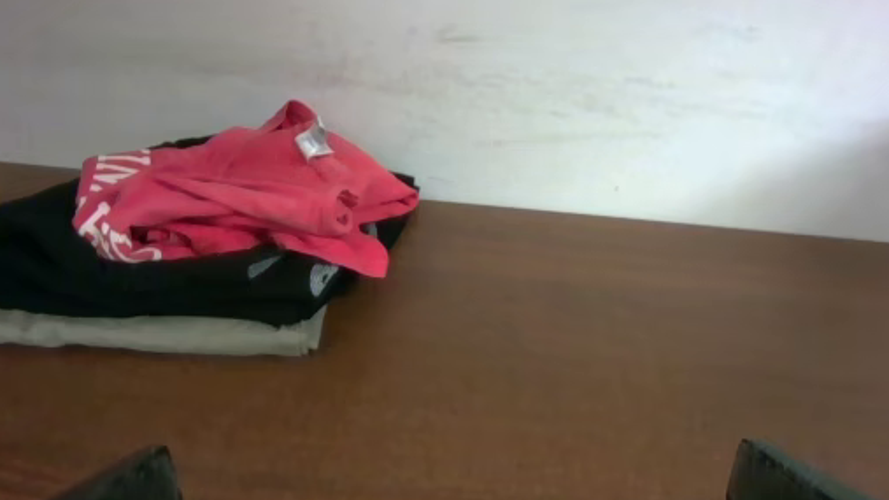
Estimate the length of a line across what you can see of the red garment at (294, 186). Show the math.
Physical size ≈ 27.1 cm
Endpoints: (82, 173), (416, 194)
Size in pixels = sqrt((416 - 82)^2 + (194 - 173)^2) = 335 px
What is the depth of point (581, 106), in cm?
57.7
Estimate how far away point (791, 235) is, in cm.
63.0
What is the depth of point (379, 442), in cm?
32.8
